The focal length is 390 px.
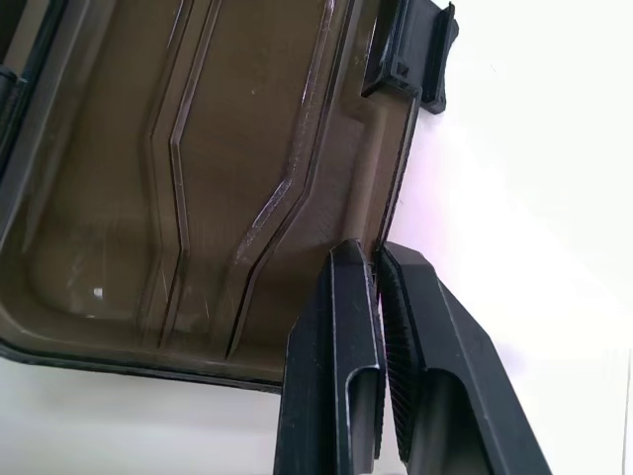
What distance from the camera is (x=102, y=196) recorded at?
0.08 m

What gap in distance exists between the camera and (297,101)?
0.324ft

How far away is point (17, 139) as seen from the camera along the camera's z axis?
3.00 inches

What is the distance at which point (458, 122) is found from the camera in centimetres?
14.3

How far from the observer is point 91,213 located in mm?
82

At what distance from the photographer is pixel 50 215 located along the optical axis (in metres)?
0.08

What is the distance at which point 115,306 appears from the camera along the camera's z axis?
8.2 cm

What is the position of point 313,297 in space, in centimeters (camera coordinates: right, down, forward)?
(0.0, 1.2, 7.5)

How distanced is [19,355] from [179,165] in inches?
2.00

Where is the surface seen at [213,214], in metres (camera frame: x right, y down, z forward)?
(-0.022, -0.005, 0.089)

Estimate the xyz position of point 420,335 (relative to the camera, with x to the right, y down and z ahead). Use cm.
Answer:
(1.8, 1.6, 6.2)

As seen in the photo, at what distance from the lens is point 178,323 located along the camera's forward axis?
8.5 cm

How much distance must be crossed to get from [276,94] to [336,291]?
0.05 meters

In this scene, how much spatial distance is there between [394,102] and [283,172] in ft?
0.12

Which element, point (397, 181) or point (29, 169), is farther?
point (397, 181)

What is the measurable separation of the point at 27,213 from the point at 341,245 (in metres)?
0.07

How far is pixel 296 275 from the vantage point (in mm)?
95

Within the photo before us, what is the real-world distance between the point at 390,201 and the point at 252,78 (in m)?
0.05
